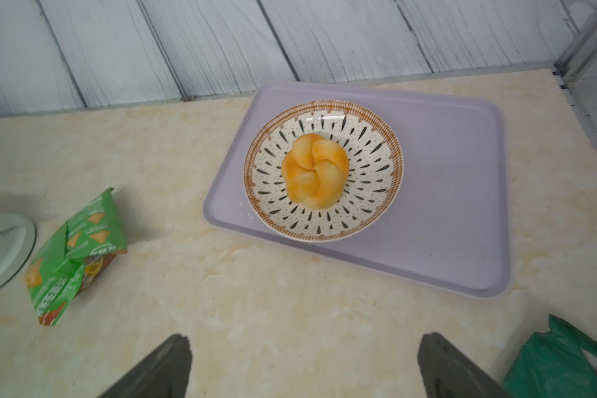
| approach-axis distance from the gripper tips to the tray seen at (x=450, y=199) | 20.4 cm |
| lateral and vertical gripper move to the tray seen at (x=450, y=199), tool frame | Right by 17.5 cm and down by 4.8 cm |
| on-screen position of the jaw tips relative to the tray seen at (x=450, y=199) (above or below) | Below |
